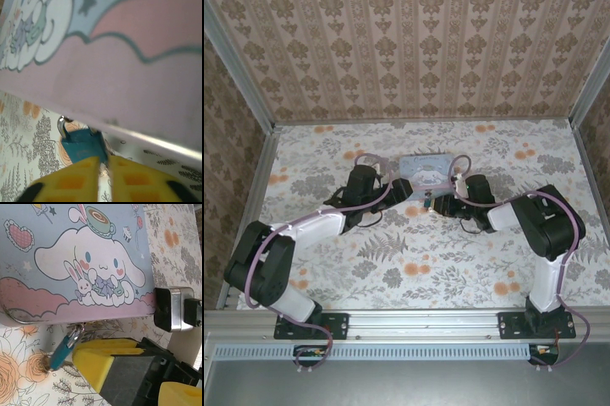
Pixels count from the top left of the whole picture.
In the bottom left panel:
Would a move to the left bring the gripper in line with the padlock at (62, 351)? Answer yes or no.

Yes.

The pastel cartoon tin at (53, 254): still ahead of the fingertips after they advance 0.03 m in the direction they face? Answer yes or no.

Yes.

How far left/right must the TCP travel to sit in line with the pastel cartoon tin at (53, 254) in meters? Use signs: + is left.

0.015

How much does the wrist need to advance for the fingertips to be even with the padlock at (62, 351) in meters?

0.100

